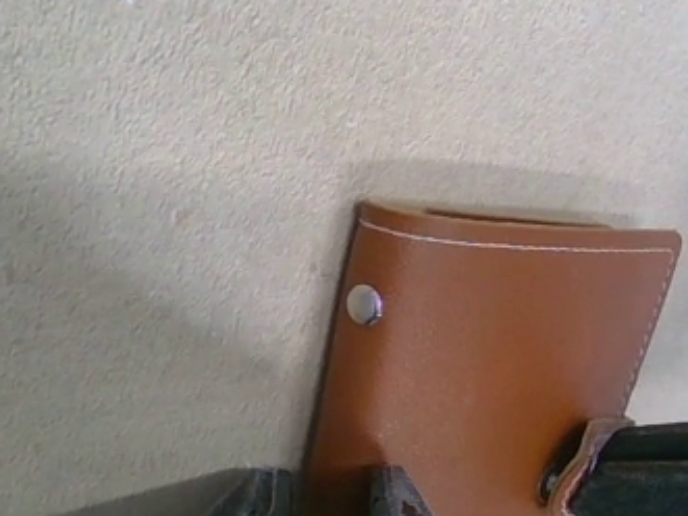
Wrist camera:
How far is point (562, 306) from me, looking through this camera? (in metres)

Somewhere near 0.164 m.

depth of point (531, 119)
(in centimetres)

16.4 cm from the camera.

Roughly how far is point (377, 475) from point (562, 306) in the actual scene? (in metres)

Looks like 0.051 m.

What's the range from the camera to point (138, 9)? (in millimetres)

113 mm.

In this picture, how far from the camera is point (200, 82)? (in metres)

I'd estimate 0.121 m.

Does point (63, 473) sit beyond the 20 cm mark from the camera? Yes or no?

No.

